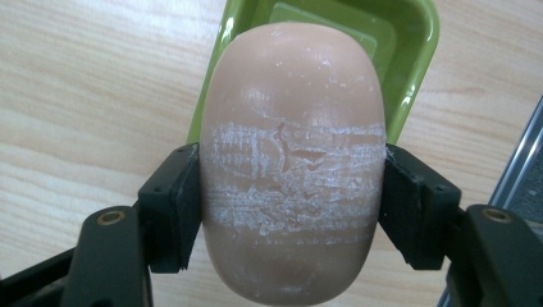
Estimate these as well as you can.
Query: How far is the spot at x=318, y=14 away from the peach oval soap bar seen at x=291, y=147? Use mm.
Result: Just about 105 mm.
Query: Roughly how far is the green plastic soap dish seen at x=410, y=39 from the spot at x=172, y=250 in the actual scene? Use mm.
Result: About 136 mm apart.
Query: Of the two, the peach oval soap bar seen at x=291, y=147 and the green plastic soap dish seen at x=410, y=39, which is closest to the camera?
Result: It looks like the peach oval soap bar is nearer.
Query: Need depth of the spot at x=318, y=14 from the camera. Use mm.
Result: 144 mm, roughly.
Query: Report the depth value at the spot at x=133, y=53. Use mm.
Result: It's roughly 148 mm from the lens.
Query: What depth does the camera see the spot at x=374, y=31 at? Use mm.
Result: The spot at x=374, y=31 sits about 144 mm away.
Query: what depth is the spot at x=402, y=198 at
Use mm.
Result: About 76 mm.
